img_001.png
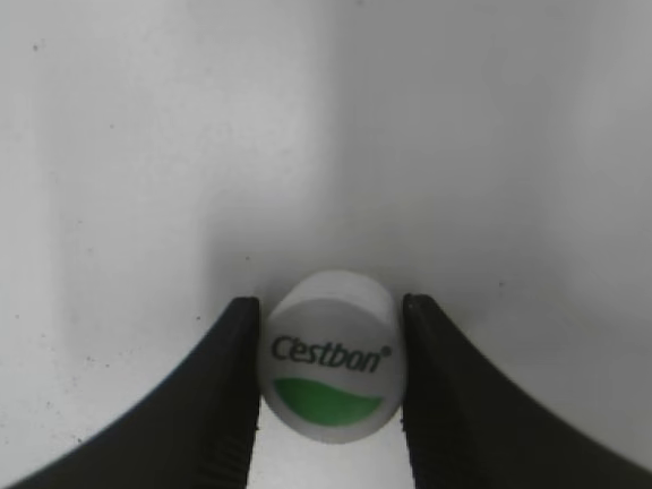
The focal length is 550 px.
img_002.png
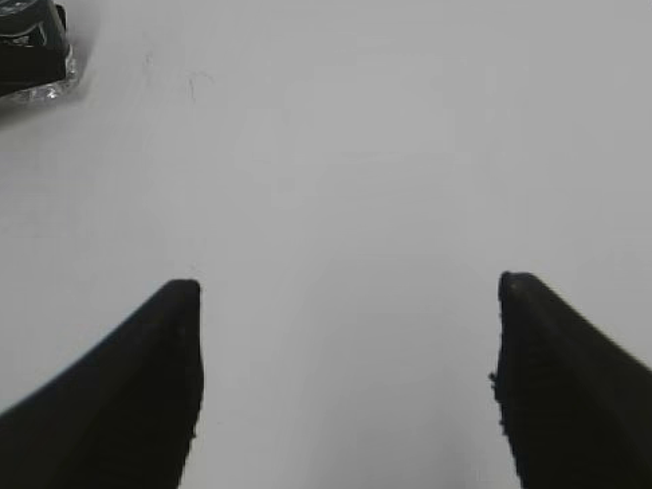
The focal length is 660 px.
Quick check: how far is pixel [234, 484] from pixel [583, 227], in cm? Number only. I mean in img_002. 26.9
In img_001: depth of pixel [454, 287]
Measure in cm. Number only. 12.0
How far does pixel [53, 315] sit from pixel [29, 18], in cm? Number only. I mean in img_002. 19.7
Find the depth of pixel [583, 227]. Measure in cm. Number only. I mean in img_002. 43.5
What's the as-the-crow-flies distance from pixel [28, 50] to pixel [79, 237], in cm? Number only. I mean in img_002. 13.3
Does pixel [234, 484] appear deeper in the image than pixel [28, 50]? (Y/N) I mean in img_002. N
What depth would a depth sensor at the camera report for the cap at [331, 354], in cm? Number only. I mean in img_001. 10.8
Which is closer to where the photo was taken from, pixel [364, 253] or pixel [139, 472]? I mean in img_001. pixel [139, 472]
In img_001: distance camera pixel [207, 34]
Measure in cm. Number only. 11.0
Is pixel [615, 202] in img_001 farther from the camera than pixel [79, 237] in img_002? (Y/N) N
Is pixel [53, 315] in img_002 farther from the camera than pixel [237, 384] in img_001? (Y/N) Y
